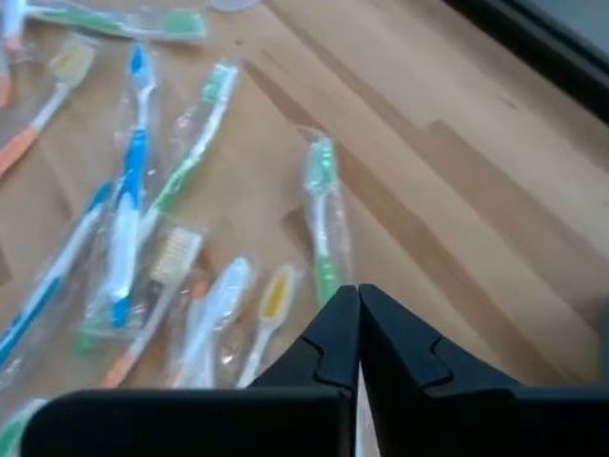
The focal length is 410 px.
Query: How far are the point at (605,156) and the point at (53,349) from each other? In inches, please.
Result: 12.1 in.
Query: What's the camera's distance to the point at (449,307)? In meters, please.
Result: 0.197 m.
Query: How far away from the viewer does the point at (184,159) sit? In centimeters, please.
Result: 24.2 cm.
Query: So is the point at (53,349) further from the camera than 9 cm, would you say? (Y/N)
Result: Y.
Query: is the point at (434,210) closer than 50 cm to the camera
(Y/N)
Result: Y.
